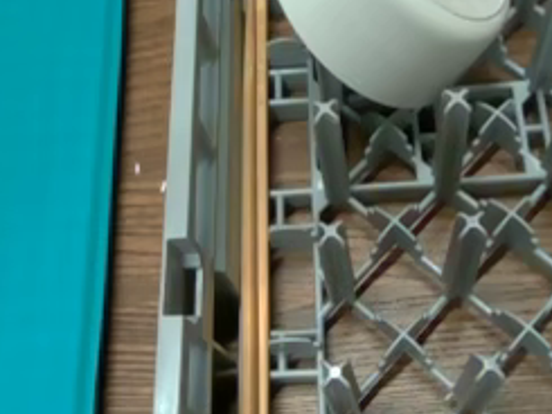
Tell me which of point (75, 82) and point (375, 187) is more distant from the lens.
From the camera's viewpoint, the farther of point (75, 82) and point (375, 187) is point (75, 82).
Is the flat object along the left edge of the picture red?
No, it's teal.
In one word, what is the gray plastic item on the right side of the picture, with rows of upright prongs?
Rack
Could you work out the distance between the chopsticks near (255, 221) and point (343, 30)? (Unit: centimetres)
The vector from the chopsticks near (255, 221) to point (343, 30) has a length of 10.1 centimeters.
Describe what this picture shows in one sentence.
A gray plastic dish rack holding a white rounded item and long thin wooden sticks sits on a wood-grain surface, with a flat teal object to its left.
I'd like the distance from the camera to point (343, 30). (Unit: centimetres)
The camera sees point (343, 30) at a depth of 29.8 centimeters.
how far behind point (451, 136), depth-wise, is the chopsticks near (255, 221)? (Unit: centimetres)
The difference in camera distance, the chopsticks near (255, 221) minus point (451, 136), is 5.3 centimeters.
